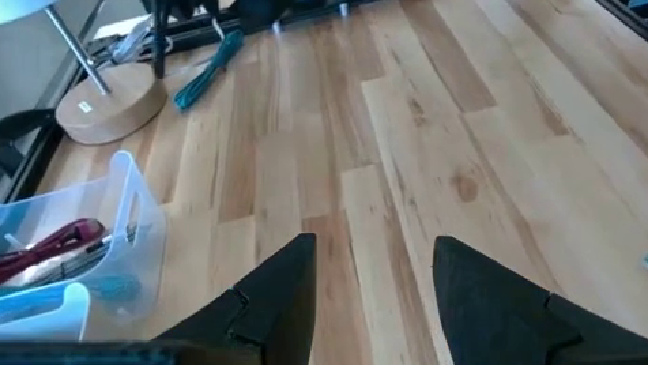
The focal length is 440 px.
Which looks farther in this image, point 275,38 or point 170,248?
point 275,38

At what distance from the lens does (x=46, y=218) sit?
1.598ft

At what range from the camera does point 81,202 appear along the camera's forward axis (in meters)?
0.494

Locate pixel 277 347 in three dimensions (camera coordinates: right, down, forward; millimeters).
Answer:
(-7, 24, 63)

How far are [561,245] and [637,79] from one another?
23.7cm

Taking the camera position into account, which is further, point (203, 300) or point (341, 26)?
point (341, 26)

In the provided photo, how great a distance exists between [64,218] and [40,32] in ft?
12.674

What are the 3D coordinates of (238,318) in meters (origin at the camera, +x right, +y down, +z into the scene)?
(-0.013, 0.020, 0.066)

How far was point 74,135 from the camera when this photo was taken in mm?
587

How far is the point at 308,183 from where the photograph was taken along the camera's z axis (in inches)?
17.80

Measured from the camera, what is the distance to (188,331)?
6.3cm

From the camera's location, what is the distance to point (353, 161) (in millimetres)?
458

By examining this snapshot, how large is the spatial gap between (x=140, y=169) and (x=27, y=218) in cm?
12.4

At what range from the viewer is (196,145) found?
541 millimetres

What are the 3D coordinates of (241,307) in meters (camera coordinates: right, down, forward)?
(-0.013, 0.019, 0.069)

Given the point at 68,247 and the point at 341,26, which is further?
the point at 341,26

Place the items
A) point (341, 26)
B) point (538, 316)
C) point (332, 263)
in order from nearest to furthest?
point (538, 316) < point (332, 263) < point (341, 26)

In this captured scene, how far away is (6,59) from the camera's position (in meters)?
3.334

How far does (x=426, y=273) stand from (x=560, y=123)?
216 millimetres

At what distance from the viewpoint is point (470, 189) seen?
0.397m

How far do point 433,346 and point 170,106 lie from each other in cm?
47.4

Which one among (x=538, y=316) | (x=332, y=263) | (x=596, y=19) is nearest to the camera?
(x=538, y=316)

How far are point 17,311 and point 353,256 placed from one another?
0.848 feet
